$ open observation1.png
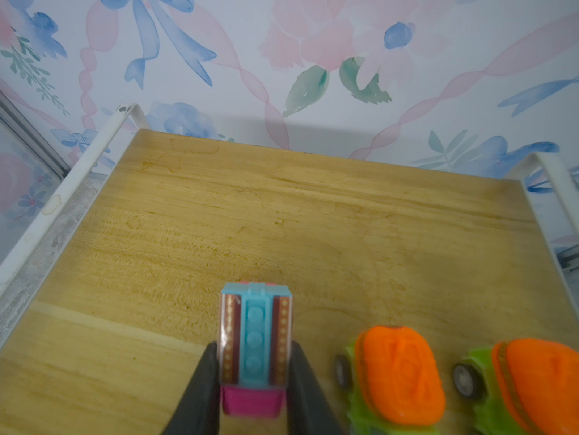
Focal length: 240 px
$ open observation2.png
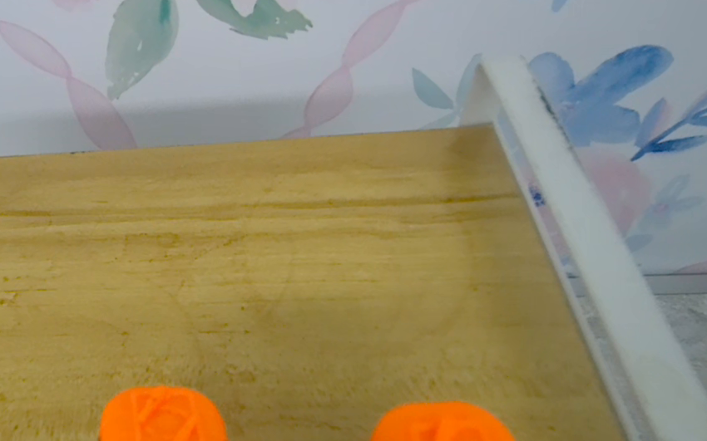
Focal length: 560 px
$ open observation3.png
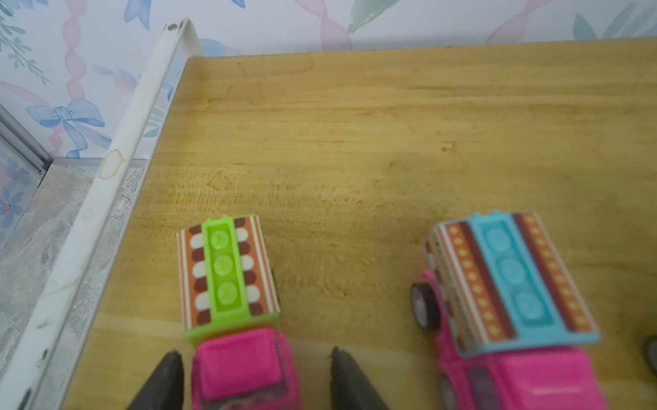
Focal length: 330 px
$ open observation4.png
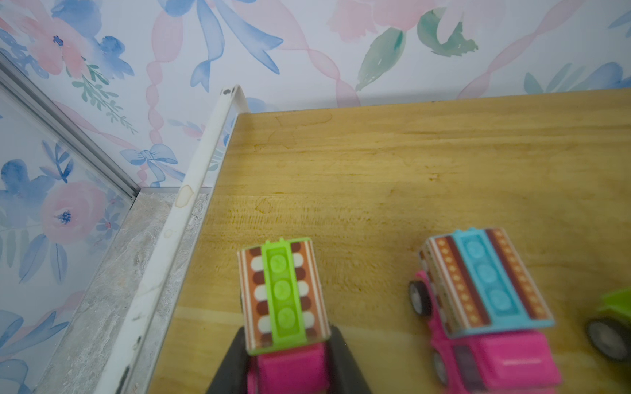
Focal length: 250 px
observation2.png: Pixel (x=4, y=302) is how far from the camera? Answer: 0.146 m.
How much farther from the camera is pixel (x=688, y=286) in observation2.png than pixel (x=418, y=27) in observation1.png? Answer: 0.336 m.
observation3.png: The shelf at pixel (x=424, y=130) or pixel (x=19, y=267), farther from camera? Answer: Pixel (x=19, y=267).
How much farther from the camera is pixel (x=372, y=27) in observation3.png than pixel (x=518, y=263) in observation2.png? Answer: 0.210 m.
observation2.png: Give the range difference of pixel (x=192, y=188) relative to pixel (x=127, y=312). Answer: 0.034 m.
